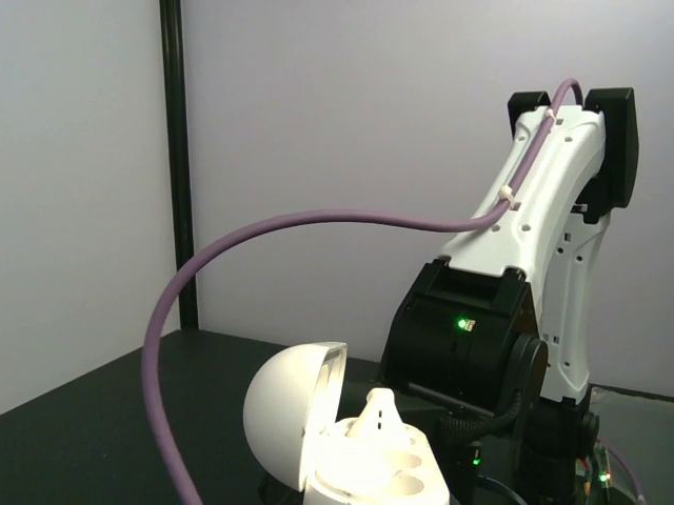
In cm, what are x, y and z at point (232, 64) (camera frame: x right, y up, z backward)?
(-20.5, 37.1, -92.0)

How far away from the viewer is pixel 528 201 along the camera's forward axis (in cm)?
28.2

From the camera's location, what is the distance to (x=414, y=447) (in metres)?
0.17

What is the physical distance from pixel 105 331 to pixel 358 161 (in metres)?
0.57

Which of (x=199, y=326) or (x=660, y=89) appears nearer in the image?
(x=660, y=89)

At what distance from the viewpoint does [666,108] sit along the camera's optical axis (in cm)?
64.6

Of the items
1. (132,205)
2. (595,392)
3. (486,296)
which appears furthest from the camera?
(132,205)

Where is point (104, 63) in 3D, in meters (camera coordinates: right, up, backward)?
(-0.402, 0.329, -0.824)

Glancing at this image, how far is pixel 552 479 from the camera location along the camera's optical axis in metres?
0.46

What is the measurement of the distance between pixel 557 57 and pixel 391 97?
276 millimetres

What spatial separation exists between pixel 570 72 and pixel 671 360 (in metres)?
0.49

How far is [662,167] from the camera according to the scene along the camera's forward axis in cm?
66.2

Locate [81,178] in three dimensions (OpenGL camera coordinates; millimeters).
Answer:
(-433, 126, -808)

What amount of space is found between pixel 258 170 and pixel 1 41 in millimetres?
433

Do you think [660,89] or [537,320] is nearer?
[537,320]

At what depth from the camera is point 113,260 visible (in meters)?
0.89

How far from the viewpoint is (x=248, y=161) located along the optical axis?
950 mm

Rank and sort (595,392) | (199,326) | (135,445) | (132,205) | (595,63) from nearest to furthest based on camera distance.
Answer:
(135,445) → (595,63) → (595,392) → (132,205) → (199,326)

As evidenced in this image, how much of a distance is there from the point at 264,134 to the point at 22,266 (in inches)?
18.36

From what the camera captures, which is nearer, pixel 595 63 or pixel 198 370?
pixel 595 63

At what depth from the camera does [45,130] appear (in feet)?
2.44

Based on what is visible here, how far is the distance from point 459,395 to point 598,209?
246 millimetres

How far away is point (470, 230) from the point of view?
0.28 metres
